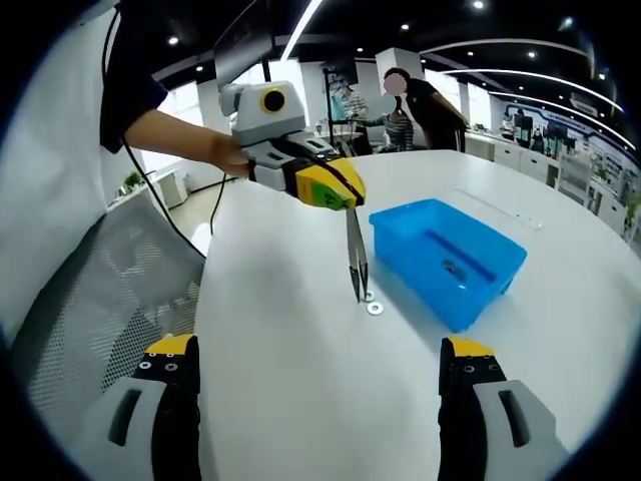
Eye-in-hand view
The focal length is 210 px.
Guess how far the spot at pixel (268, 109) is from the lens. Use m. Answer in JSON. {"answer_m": 0.175}
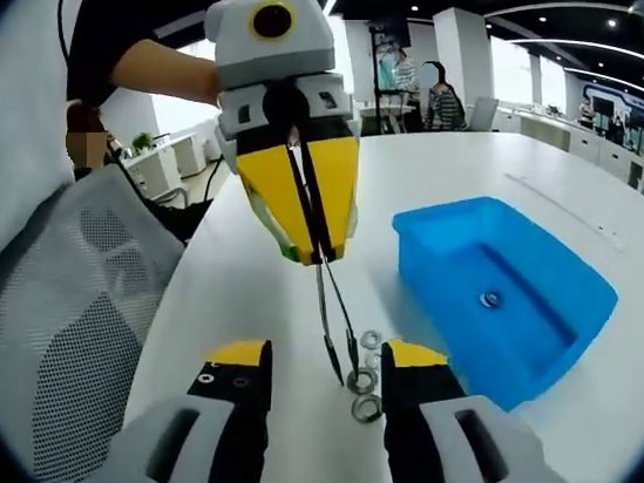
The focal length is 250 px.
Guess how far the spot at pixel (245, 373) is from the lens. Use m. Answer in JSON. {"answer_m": 0.078}
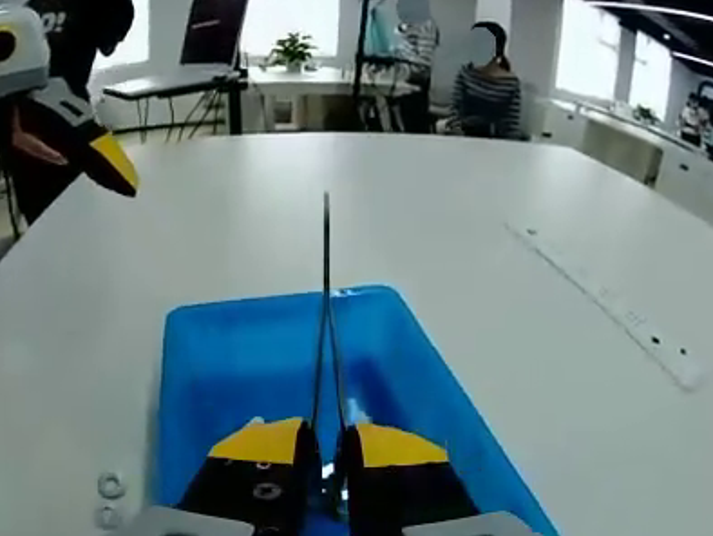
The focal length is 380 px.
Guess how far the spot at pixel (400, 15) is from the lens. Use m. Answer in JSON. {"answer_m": 1.663}
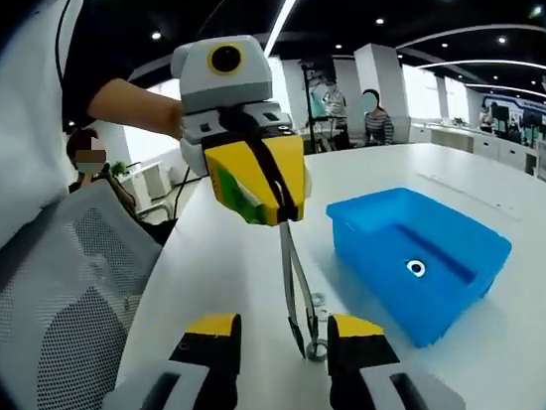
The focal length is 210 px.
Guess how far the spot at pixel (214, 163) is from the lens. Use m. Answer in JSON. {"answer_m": 0.092}
